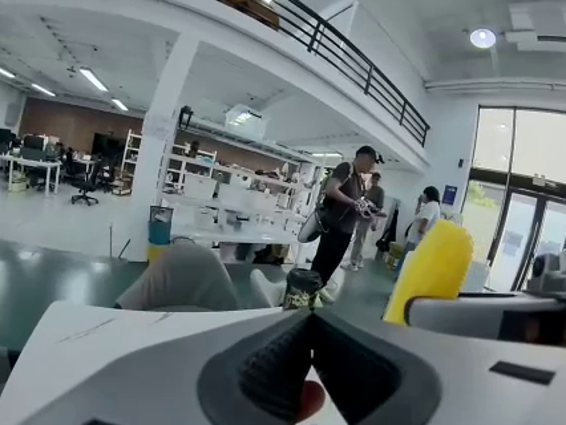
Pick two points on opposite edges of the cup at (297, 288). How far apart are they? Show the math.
Actual span: about 7.3 cm
Edge pixels: (286, 287), (317, 292)
Span in pixels = sqrt((317 - 286)^2 + (292 - 287)^2) = 31 px
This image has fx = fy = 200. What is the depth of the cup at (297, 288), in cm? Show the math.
Distance = focal length * actual span / span in pixels = 200 * 7.3 / 31 = 47.1 cm
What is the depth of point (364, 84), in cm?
308.7
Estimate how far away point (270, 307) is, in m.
0.597
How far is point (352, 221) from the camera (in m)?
1.880
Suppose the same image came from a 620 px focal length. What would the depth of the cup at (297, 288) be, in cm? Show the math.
Distance = focal length * actual span / span in pixels = 620 * 7.3 / 31 = 146.0 cm
